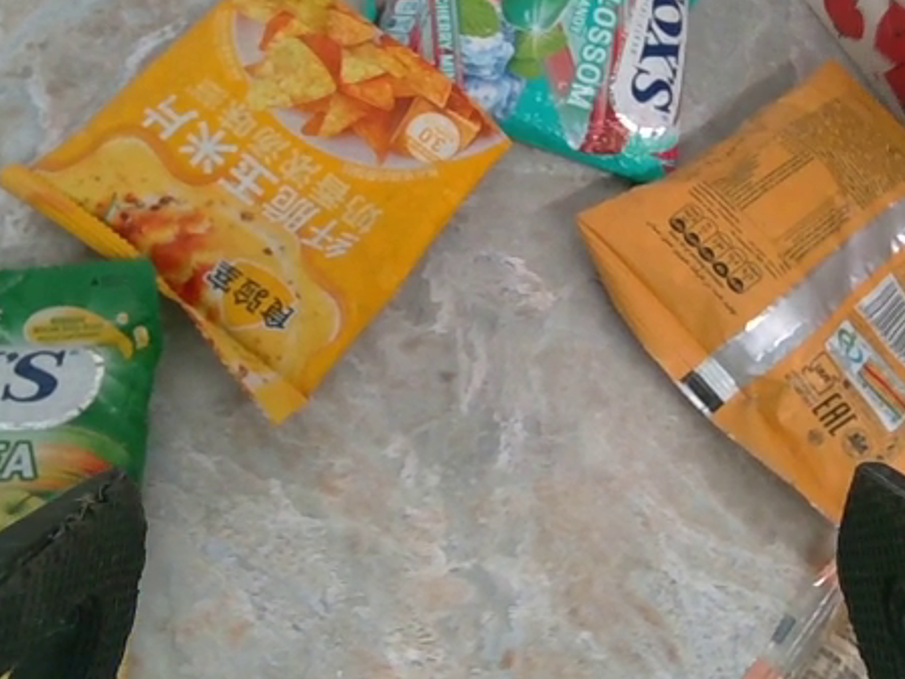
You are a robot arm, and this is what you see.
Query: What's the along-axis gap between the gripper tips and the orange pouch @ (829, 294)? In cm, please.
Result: 18.2cm
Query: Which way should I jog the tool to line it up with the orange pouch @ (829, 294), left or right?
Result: Right
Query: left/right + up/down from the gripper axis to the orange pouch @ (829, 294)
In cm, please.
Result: 12.7cm right / 8.1cm down
